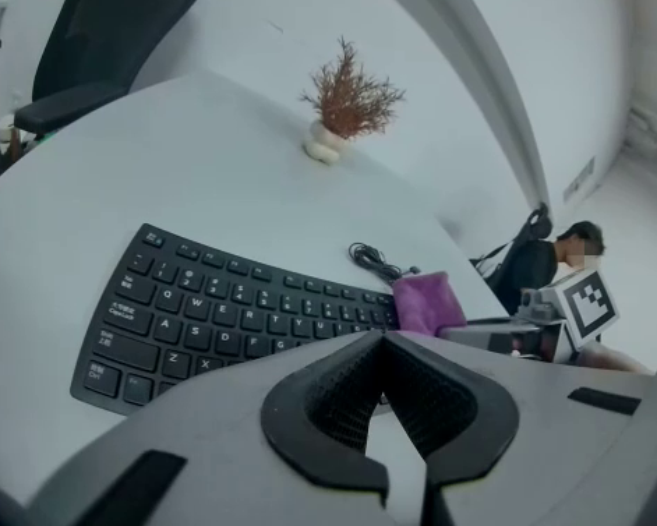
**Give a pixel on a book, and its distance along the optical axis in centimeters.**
No book in view

